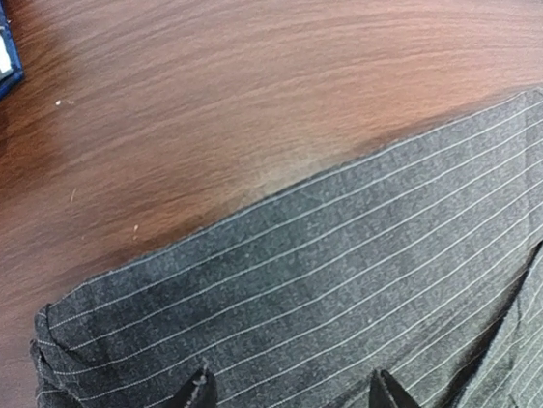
Query: The spot at pixel (x=281, y=308) and the spot at pixel (x=127, y=109): which is further from the camera? Reply in plain English.
Result: Between the spot at pixel (x=281, y=308) and the spot at pixel (x=127, y=109), the one lying at greater depth is the spot at pixel (x=127, y=109).
Query: Are the camera and the spot at pixel (x=421, y=255) less than 8.9 centimetres apart? Write 1 for yes and 0 for no.
Result: 0
Query: For this image, determine the depth of the spot at pixel (x=388, y=294). Measure in cm. Reply in plain English.
Result: From the lens, the spot at pixel (x=388, y=294) is about 14 centimetres away.
Query: Checking: how far is the spot at pixel (x=272, y=348) from my camera right now, in cm? Reply in plain English.
Result: The spot at pixel (x=272, y=348) lies at roughly 13 centimetres from the camera.
Query: distance camera the spot at pixel (x=51, y=403)
Measure in cm. Reply in plain English.
Result: The photo places the spot at pixel (x=51, y=403) at a depth of 10 centimetres.
Query: Work out how far the spot at pixel (x=338, y=280) is from the camera's viewpoint. Measure in cm. Reply in plain English.
Result: The distance from the camera to the spot at pixel (x=338, y=280) is 14 centimetres.
Query: Now find how far the spot at pixel (x=421, y=255) is from the spot at pixel (x=272, y=348). Measure in cm. Reply in plain English.
Result: The real-world distance between the spot at pixel (x=272, y=348) and the spot at pixel (x=421, y=255) is approximately 8 centimetres.
